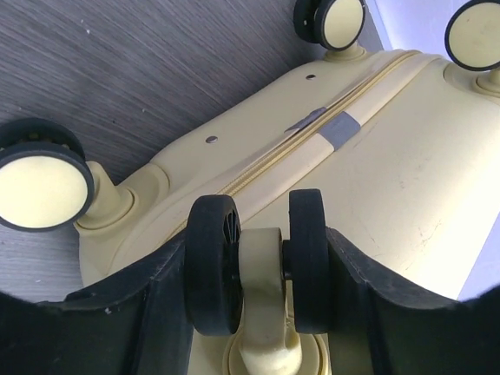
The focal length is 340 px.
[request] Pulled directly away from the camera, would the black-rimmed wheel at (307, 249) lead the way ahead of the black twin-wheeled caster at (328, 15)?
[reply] no
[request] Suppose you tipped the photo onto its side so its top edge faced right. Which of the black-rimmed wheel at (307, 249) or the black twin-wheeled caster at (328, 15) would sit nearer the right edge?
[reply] the black twin-wheeled caster
